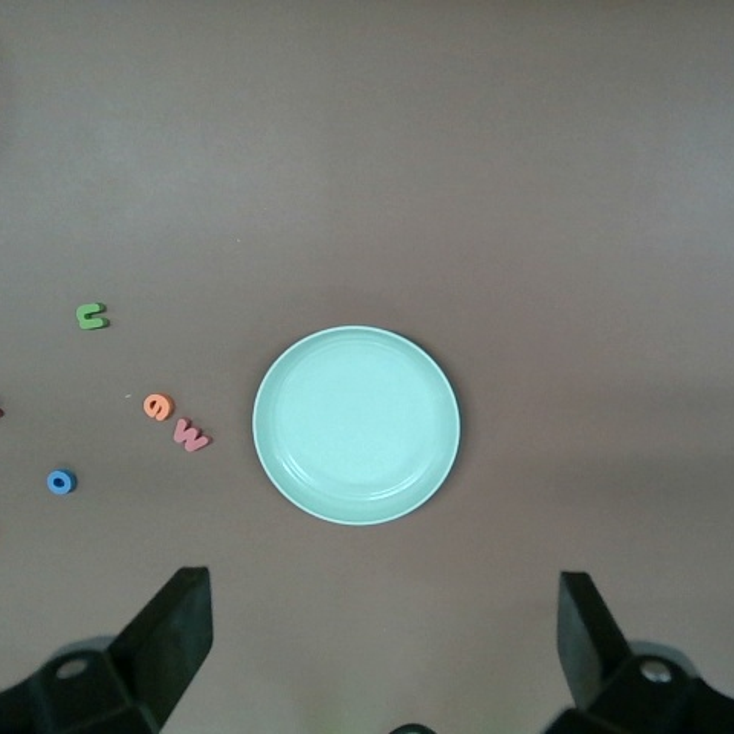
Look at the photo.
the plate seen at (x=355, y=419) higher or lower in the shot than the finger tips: higher
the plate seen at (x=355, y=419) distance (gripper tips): 42.7 cm
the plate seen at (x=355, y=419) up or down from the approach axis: down
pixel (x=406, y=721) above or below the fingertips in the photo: below
